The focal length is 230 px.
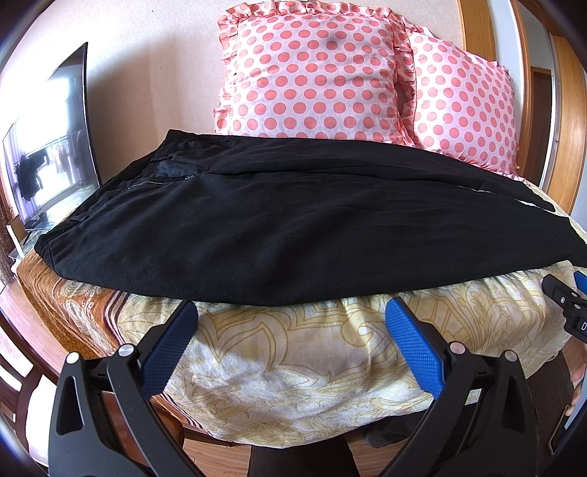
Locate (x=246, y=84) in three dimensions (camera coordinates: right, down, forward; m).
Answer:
(-0.111, -0.372, 0.437)

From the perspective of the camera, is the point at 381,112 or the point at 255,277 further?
the point at 381,112

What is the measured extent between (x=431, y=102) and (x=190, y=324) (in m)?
0.649

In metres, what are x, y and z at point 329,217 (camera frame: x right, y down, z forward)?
(0.031, -0.019, 0.190)

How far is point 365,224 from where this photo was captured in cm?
18.6

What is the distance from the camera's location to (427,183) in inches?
10.63

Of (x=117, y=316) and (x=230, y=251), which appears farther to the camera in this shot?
(x=230, y=251)

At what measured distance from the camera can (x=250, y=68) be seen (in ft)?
1.393

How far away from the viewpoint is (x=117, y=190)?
26.7 cm

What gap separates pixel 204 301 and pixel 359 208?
0.158 meters

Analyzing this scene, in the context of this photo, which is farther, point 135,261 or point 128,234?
point 128,234

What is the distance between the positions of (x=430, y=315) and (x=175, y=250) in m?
0.178

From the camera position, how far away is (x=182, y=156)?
0.371 metres

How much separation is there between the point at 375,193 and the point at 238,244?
0.162 metres

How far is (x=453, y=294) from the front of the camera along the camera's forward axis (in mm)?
117

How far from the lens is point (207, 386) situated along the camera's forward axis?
0.336ft

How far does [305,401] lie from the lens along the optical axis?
10.3 centimetres
